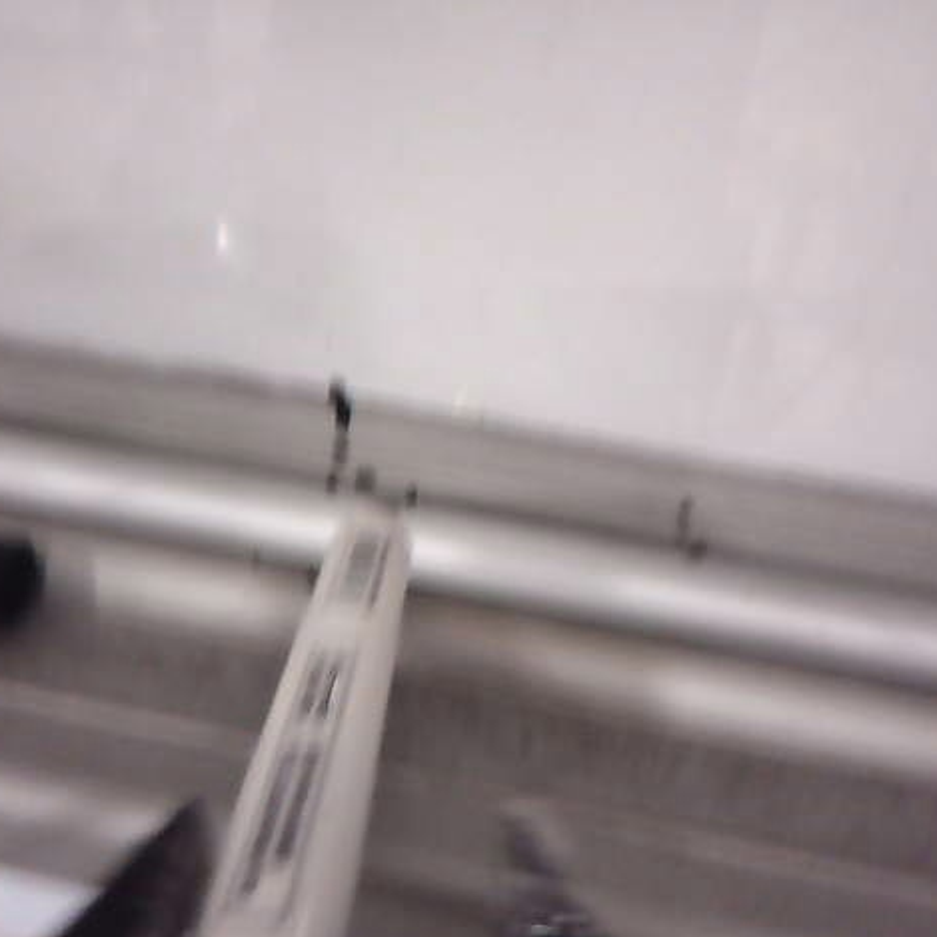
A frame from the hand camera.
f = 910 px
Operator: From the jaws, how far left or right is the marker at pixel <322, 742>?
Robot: Left by 0.4 cm
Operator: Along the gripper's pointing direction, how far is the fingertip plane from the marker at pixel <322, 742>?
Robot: 1.3 cm
